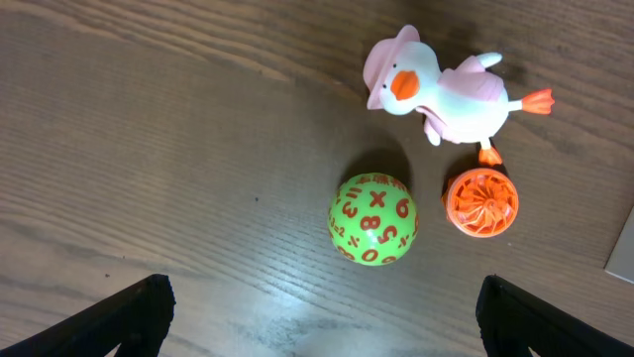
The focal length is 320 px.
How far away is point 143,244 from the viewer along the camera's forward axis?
289mm

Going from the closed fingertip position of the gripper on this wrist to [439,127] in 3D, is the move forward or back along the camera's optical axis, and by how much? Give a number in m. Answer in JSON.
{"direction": "forward", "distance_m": 0.141}

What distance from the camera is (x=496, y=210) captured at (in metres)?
0.235

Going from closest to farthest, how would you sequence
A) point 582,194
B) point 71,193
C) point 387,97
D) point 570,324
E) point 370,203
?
point 570,324, point 370,203, point 387,97, point 582,194, point 71,193

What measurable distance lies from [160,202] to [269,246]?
10.5cm

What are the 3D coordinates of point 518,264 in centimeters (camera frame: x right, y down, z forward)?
(16.4, 7.0, 26.2)

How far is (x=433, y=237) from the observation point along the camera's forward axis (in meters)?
0.267

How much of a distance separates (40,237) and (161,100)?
17.5 cm

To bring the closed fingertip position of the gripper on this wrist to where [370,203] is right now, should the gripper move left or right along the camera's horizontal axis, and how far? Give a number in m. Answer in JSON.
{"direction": "right", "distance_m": 0.034}

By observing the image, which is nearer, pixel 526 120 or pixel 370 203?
pixel 370 203

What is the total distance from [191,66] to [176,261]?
6.77 inches

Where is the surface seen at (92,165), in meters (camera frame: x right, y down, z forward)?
(-0.206, -0.013, 0.290)

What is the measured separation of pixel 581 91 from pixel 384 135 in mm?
159

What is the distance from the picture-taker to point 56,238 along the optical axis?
29.6 cm

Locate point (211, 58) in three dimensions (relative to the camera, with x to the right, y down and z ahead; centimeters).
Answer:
(-9.3, -10.4, 27.6)

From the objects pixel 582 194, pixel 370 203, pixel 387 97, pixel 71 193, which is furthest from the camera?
pixel 71 193

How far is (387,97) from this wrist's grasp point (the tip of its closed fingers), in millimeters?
170

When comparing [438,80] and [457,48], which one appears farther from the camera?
[457,48]

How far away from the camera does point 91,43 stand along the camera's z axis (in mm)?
285

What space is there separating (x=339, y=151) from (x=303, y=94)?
56 mm

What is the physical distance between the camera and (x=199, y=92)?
27.9cm

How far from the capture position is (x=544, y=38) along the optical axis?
253 mm

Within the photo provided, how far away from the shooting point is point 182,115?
28.1 cm

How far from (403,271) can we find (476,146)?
0.119m

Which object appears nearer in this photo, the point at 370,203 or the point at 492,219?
the point at 370,203

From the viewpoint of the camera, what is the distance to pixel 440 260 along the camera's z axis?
26.8cm

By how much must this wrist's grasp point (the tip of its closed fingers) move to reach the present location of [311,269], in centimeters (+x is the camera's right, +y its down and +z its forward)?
(-0.6, 4.4, 18.2)
